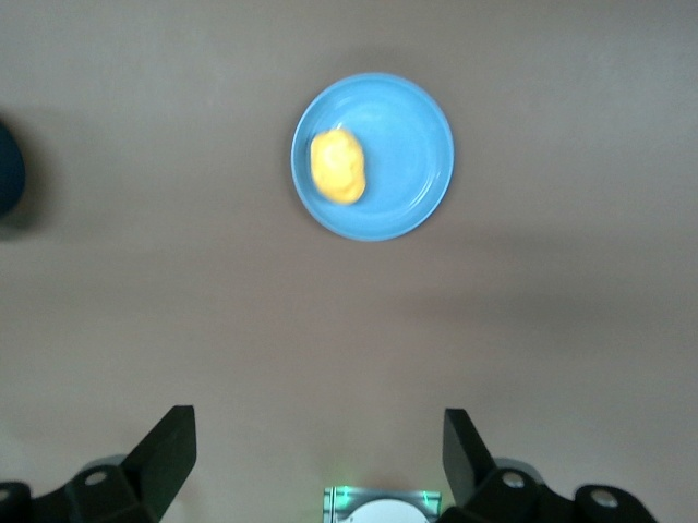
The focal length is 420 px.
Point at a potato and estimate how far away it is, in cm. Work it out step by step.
Position in the image: (336, 166)
Edges: (335, 129), (339, 203)
Span in the image = √((339 - 335)² + (203 - 129)²) = 74 px
Actual span ≈ 9.0 cm
Distance from the camera = focal length × actual span / span in the image = 420 × 9.0 / 74 = 51.1 cm
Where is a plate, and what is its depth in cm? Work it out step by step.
Position in the image: (409, 163)
Edges: (372, 73), (372, 241)
Span in the image = 241 - 73 = 168 px
Actual span ≈ 20.3 cm
Distance from the camera = focal length × actual span / span in the image = 420 × 20.3 / 168 = 50.8 cm
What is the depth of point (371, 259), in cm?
58.1
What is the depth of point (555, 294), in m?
0.590
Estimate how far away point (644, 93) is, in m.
0.507
